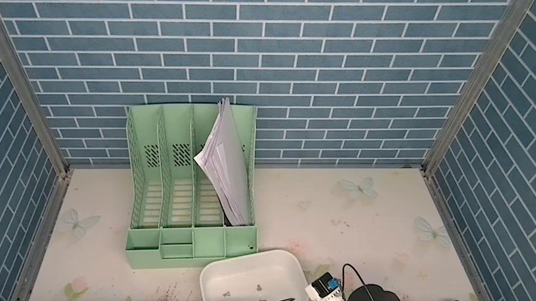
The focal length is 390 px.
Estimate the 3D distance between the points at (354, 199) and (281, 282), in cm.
36.7
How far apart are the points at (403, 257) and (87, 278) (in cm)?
82.8
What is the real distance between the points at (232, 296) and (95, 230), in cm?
42.8
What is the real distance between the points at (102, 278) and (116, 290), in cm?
5.6
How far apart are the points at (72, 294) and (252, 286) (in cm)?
44.5
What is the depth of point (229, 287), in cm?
96.2
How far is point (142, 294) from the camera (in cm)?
95.1
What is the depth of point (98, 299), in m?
0.940
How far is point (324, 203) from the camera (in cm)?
114.6
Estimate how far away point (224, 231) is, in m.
0.967
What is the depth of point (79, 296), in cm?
94.9
